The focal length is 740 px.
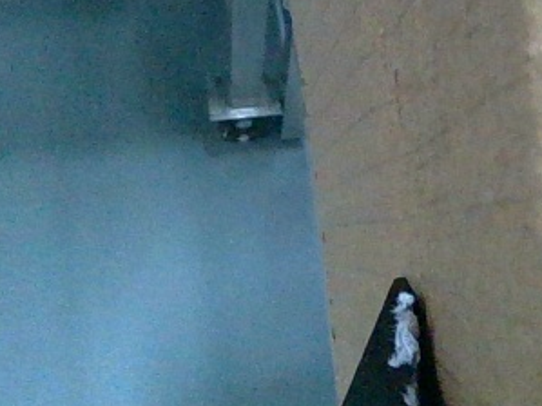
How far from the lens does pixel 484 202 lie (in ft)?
0.211

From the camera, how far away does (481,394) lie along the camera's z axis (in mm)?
68

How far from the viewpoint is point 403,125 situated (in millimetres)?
92

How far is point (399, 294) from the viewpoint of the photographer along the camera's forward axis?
92 millimetres

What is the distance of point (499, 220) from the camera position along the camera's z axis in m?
0.061

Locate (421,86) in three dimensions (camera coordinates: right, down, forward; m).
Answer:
(0.017, -0.013, 0.082)

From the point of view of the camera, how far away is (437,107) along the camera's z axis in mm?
76

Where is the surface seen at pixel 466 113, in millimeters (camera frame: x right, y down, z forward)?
(18, -8, 66)

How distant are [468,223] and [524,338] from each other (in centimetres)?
1.4

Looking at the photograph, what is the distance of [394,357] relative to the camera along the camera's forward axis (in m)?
0.078

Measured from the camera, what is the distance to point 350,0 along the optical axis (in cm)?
10.6

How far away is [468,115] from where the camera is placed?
66 mm

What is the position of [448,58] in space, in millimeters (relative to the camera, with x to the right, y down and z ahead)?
(17, -14, 69)
